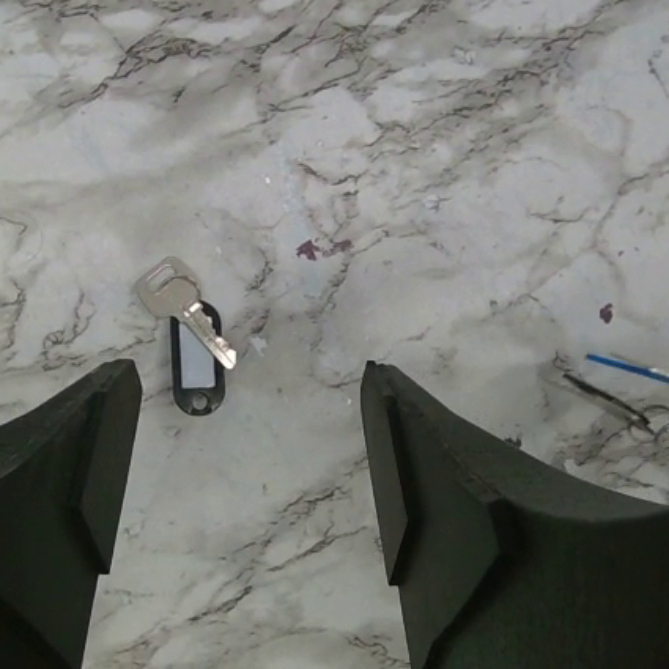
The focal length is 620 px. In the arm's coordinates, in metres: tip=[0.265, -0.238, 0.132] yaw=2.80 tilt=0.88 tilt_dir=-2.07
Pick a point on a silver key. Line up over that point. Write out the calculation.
Silver key: pixel (169, 291)
Where the gripper would land: (211, 341)
Gap right in the picture ≈ -0.018 m
Gap up in the picture ≈ 0.021 m
Picture right, in the arm's axes = (cos(yaw), sin(yaw)) = (cos(2.80), sin(2.80)) = (-0.942, 0.335)
Picture up, in the arm's axes = (-sin(yaw), cos(yaw)) = (-0.335, -0.942)
Move = gap right * picture right + gap up * picture up = -0.018 * (-0.942, 0.335) + 0.021 * (-0.335, -0.942) = (0.010, -0.026) m
Target = tip + move = (0.265, -0.238) + (0.010, -0.026) = (0.275, -0.264) m
Distance to move = sqrt(0.010^2 + (-0.026)^2) = 0.028 m
Lined up to begin with (within 0.02 m)? 0.028 >= 0.02, so no
